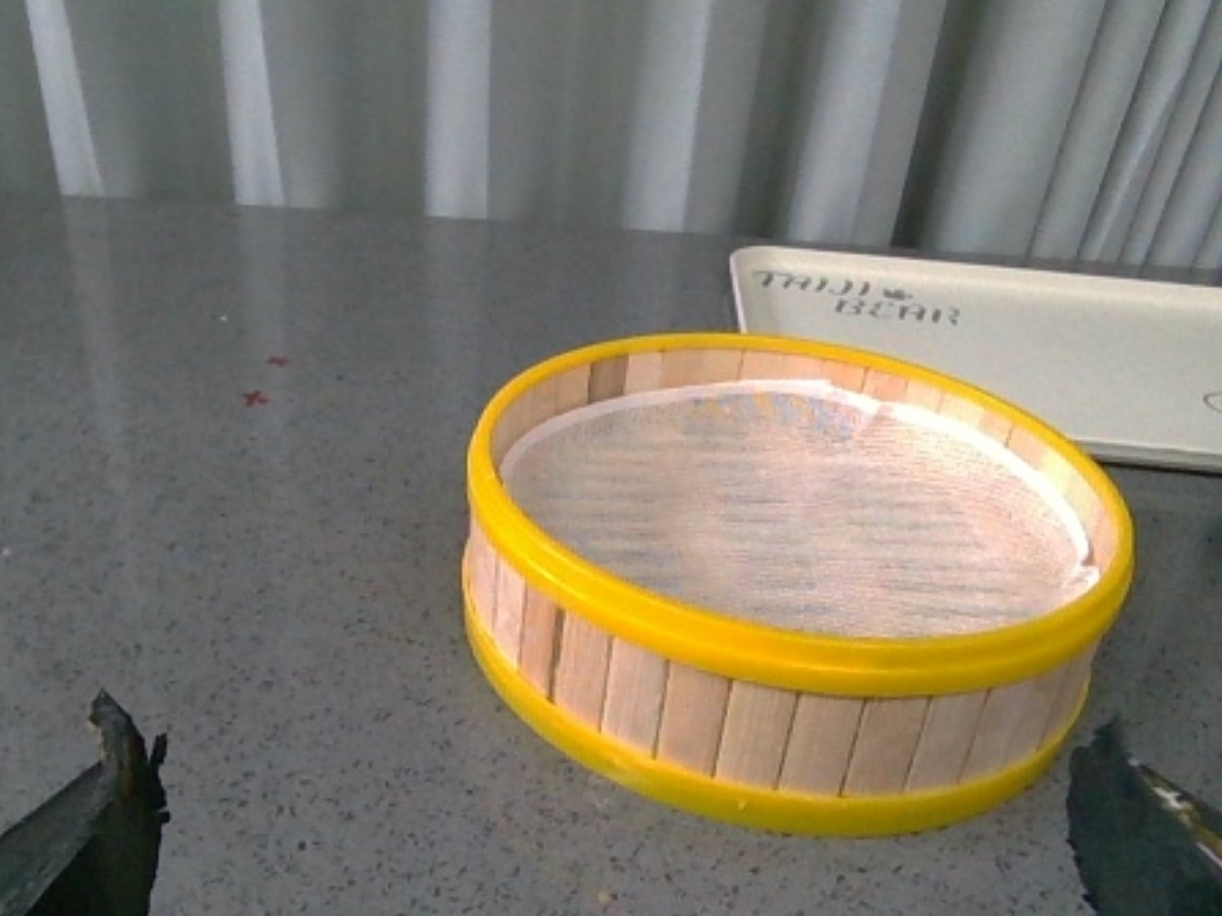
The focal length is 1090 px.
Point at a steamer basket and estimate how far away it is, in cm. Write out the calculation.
Location: (731, 717)
Edges: (471, 521), (1093, 646)
Span in the image = sqrt((1093 - 471)**2 + (646 - 521)**2) = 634 px
Physical span ~ 18.2 cm
Distance = focal length * physical span / span in the image = 1090 * 18.2 / 634 = 31.3 cm
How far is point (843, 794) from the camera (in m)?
0.303
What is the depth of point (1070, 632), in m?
0.300
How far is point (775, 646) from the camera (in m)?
0.282
